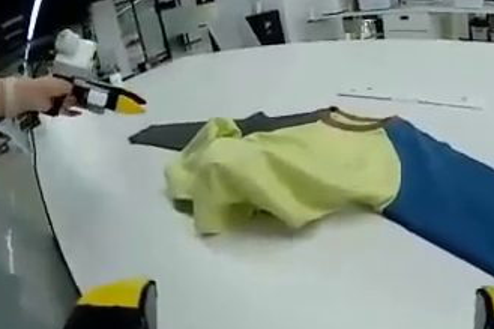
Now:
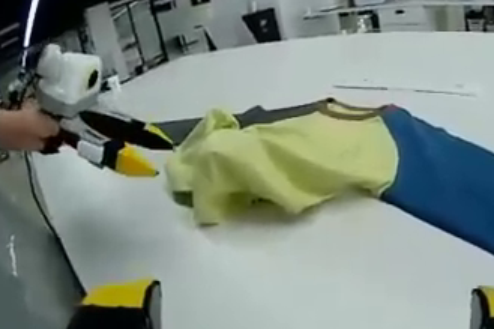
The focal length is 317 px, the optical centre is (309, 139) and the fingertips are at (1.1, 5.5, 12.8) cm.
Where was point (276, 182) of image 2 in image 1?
[278, 196]
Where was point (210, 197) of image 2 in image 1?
[211, 207]
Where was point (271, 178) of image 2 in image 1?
[272, 191]
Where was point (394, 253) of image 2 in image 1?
[394, 271]
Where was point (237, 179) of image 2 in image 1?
[239, 191]
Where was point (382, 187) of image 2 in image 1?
[384, 202]
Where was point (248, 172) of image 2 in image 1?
[250, 186]
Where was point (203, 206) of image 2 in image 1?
[203, 215]
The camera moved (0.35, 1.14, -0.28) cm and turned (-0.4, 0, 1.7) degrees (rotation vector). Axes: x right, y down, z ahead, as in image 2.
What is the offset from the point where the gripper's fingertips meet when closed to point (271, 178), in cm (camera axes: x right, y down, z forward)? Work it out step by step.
In image 1: (272, 191)
Lens distortion: too large to triangulate
Estimated depth ~ 31.5 cm
Right of the camera = (x - centre x) * depth / focal length = (271 - 309) * 31.5 / 317 = -3.8 cm
Down from the camera = (y - centre y) * depth / focal length = (178 - 139) * 31.5 / 317 = 3.9 cm
Offset = (right, down, depth) - fingertips = (-3.8, 3.9, 31.5) - (1.1, 5.5, 12.8) = (-4.9, -1.6, 18.7) cm
Between the fingers? no
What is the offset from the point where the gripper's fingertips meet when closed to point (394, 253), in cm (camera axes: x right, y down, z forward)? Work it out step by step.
In image 1: (394, 271)
Lens distortion: too large to triangulate
Estimated depth ~ 24.6 cm
Right of the camera ~ 7.0 cm
Down from the camera ~ 9.5 cm
Offset = (right, down, depth) - fingertips = (7.0, 9.5, 24.6) - (1.1, 5.5, 12.8) = (5.9, 4.0, 11.8) cm
Between the fingers? no
